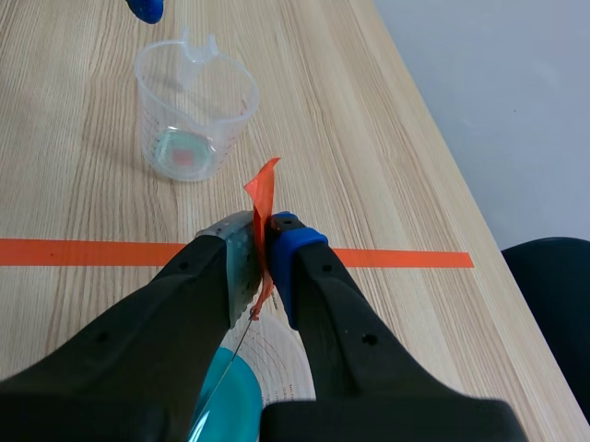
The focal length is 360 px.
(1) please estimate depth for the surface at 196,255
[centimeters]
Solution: 9.4 cm
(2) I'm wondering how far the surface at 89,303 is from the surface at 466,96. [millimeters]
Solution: 866 mm
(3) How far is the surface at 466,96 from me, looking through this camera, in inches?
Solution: 32.8 in
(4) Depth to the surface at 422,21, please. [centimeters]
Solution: 76.9 cm
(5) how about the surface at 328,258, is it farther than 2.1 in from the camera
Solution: yes
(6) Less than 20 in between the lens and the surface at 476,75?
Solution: no
